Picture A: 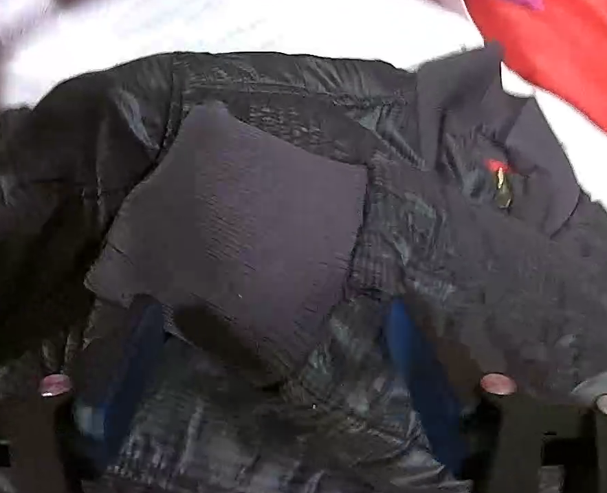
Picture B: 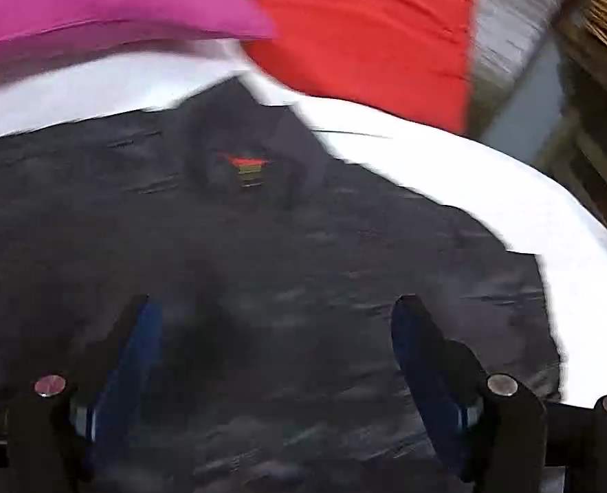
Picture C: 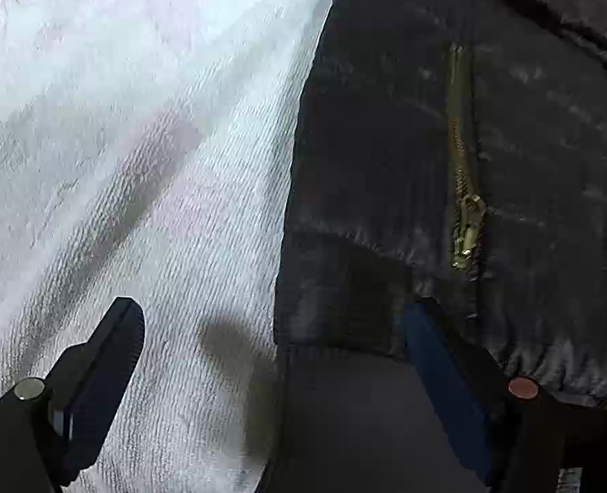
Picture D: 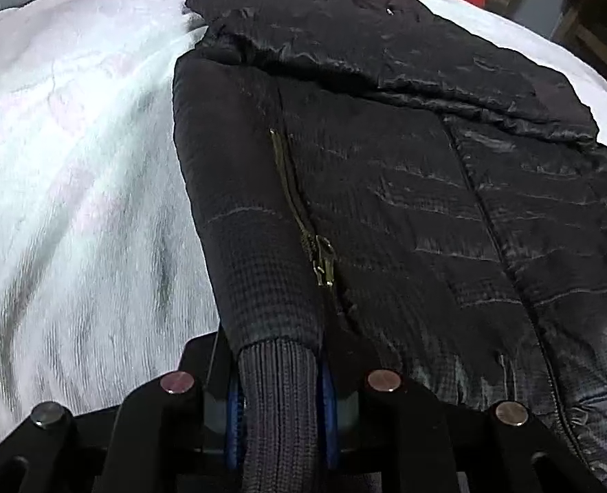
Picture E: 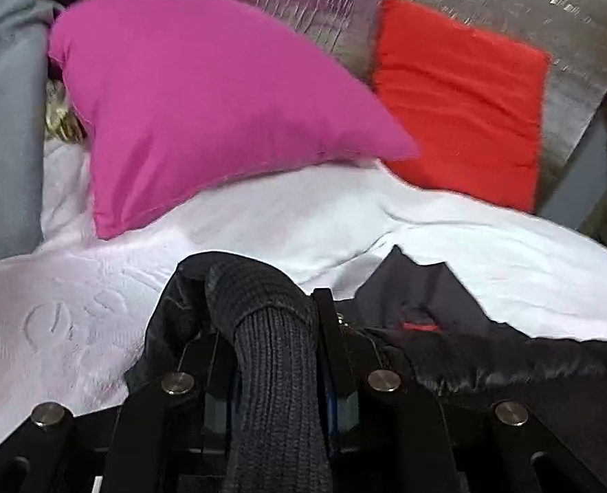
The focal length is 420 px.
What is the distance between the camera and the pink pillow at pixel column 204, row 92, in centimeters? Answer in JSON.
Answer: {"result_cm": 32.4}
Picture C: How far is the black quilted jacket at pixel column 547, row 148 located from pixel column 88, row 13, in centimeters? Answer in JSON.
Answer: {"result_cm": 25.8}
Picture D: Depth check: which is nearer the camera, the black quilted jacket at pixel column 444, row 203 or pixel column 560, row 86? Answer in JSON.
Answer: {"result": "black quilted jacket at pixel column 444, row 203"}
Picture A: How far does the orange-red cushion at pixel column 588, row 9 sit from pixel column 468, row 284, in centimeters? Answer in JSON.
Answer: {"result_cm": 44.8}
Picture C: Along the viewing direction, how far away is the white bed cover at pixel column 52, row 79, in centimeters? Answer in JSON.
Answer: {"result_cm": 15.2}
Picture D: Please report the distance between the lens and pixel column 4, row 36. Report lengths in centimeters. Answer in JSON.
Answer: {"result_cm": 31.5}
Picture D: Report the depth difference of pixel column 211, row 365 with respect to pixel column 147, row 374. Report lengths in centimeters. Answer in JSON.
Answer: {"result_cm": -10.8}
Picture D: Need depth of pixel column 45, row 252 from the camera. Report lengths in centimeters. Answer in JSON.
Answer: {"result_cm": 20.5}
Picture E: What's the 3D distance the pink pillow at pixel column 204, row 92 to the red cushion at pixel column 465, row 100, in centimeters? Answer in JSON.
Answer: {"result_cm": 54.6}
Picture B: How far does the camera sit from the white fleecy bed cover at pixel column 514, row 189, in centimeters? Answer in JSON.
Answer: {"result_cm": 52.9}
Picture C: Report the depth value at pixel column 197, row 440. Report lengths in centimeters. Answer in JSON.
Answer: {"result_cm": 12.7}
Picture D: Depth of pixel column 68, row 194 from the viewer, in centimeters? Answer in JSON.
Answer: {"result_cm": 22.8}
